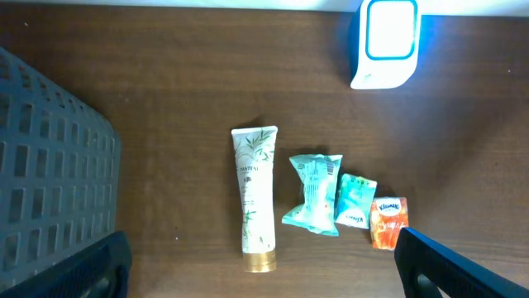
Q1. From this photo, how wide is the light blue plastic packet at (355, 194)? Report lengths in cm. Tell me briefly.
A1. Somewhere near 5.0 centimetres.

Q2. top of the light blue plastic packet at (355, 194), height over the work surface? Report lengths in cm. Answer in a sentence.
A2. Its top is 3.6 centimetres up.

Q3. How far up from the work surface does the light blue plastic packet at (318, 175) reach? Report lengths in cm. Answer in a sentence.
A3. I'd say 5.0 centimetres.

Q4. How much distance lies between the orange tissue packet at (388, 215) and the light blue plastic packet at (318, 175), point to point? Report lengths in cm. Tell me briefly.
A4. Approximately 12.8 centimetres.

